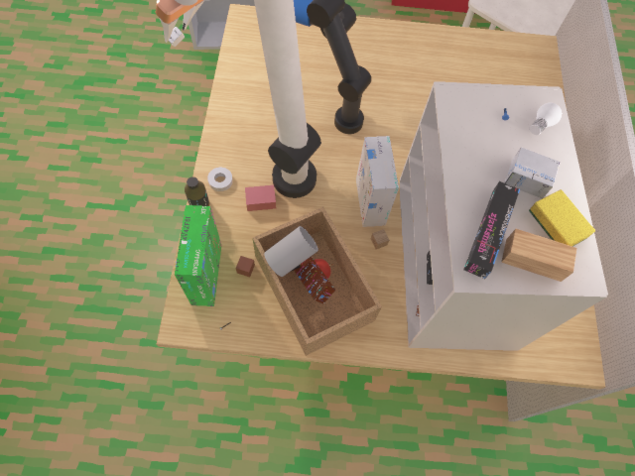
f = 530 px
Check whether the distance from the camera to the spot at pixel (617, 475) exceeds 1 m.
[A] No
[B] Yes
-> B
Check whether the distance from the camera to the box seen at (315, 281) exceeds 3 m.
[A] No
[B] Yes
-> A
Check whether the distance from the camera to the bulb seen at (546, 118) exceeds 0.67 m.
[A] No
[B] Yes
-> B
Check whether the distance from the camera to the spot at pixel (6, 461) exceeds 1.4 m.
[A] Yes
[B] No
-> A
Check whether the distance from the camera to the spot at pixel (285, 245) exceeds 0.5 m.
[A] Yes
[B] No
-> A
